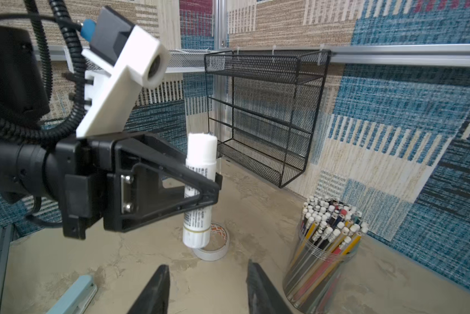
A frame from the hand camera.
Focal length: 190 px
If objects in the photo were listed from top to bottom, which of the tape roll near (209, 255) or the white glue stick near (199, 161) would come earlier? the white glue stick
Is `depth(the white glue stick near (199, 161)) - depth(the tape roll near (209, 255))` positive or negative? negative
